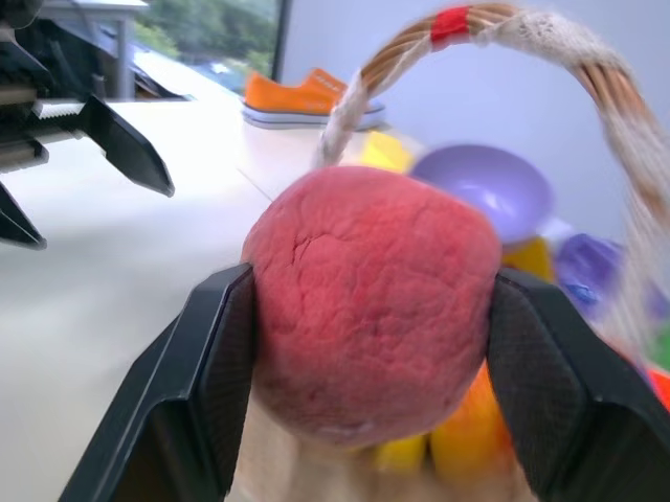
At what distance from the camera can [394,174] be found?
0.094 metres

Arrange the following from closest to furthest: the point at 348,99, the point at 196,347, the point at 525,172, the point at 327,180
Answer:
the point at 196,347 < the point at 327,180 < the point at 348,99 < the point at 525,172

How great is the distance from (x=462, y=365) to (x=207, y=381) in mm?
51

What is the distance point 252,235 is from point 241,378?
0.034 m

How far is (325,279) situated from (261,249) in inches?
0.70

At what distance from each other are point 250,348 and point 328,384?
0.017 meters

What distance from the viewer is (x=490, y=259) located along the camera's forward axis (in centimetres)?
8.9

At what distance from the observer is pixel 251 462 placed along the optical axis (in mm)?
222

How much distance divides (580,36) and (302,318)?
15.1 cm

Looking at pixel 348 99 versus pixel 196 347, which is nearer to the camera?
pixel 196 347

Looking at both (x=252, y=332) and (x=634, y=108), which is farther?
(x=634, y=108)

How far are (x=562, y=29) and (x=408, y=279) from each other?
0.133 metres

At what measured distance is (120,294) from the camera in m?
0.317

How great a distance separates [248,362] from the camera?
3.18 inches

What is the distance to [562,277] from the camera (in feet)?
1.417

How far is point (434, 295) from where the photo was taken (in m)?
0.083

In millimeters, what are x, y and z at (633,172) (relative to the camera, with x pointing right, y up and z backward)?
(111, 28, -149)

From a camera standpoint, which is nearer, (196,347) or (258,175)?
(196,347)

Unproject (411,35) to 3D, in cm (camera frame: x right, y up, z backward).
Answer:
(3.9, 10.1, -19.3)

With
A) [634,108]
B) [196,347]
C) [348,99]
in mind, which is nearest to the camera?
[196,347]

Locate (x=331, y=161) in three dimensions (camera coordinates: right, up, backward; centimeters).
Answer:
(0.1, 5.1, -23.6)

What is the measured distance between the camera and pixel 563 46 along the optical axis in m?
0.152

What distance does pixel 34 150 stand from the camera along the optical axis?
0.217 meters
